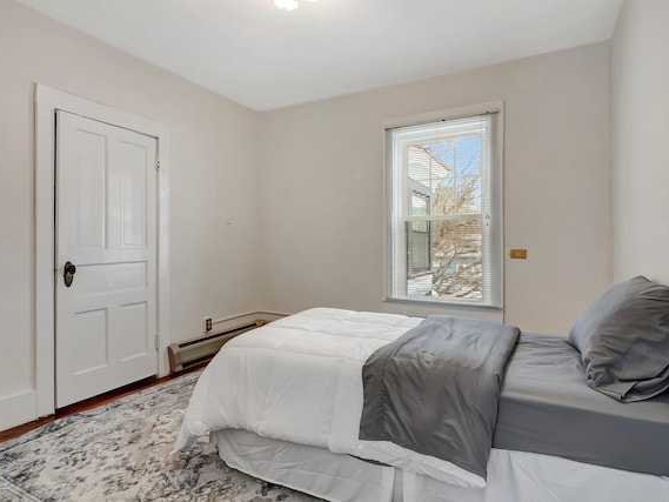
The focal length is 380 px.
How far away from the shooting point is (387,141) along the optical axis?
3.58 meters

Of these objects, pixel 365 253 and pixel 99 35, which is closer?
pixel 99 35

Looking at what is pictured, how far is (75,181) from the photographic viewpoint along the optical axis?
8.92 feet

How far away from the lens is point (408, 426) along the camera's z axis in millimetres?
1396

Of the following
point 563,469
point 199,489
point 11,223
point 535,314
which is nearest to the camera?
point 563,469

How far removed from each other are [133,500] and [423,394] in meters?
1.36

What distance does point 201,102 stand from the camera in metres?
3.65

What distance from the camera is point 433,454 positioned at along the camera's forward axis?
4.37 ft

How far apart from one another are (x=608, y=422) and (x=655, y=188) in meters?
1.17

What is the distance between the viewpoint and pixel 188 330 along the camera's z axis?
11.7 ft

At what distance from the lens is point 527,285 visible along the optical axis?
2.98 m

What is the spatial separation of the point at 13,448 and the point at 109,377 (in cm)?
81

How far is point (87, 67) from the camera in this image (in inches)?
110

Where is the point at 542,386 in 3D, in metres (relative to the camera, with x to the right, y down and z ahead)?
(0.74, 0.48, 1.30)

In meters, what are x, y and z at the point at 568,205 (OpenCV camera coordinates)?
(1.81, -0.35, 2.83)

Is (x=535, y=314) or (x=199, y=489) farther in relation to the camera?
(x=535, y=314)

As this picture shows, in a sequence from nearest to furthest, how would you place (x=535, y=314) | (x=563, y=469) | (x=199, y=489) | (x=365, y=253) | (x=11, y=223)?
(x=563, y=469) < (x=199, y=489) < (x=11, y=223) < (x=535, y=314) < (x=365, y=253)

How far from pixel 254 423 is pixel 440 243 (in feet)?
7.58

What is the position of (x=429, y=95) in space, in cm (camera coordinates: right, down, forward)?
(86, -140, 337)

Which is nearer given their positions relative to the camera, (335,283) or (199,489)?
(199,489)

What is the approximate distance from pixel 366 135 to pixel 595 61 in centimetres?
191

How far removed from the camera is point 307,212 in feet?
13.3

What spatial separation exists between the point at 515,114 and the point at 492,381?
248cm
